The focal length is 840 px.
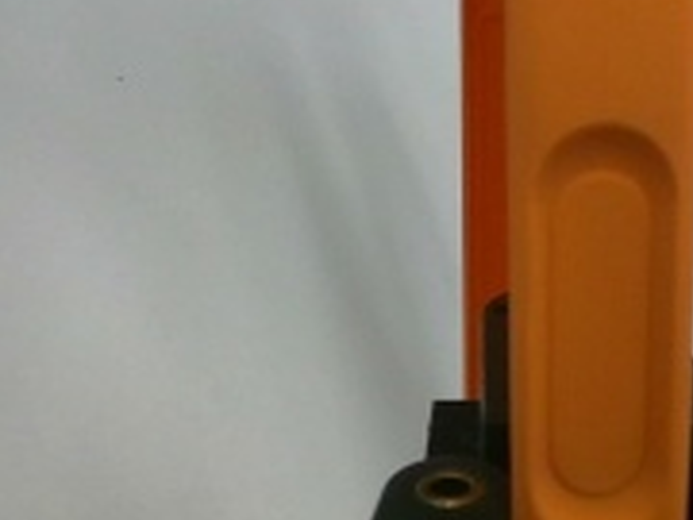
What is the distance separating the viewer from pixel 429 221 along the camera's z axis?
10.59 inches

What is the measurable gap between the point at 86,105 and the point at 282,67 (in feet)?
0.242

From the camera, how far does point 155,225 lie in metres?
0.232

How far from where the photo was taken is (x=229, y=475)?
184 millimetres

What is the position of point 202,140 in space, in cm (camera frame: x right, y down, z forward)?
(-4.1, -3.5, 26.2)

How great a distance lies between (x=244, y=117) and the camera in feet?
0.911

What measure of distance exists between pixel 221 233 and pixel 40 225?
4.4cm

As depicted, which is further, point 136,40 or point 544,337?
point 136,40

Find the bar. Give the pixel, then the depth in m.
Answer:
[606,233], 0.056 m

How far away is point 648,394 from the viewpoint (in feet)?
0.188

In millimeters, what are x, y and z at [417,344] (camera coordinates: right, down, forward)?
(20, 23, 228)

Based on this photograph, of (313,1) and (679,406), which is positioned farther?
(313,1)

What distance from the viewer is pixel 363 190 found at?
27.0cm

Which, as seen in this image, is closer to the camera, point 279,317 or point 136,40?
point 279,317

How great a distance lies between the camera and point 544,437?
6.0 centimetres

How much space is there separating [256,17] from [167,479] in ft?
0.646

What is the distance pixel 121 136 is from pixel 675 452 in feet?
0.718

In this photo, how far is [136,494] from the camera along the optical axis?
17.6cm
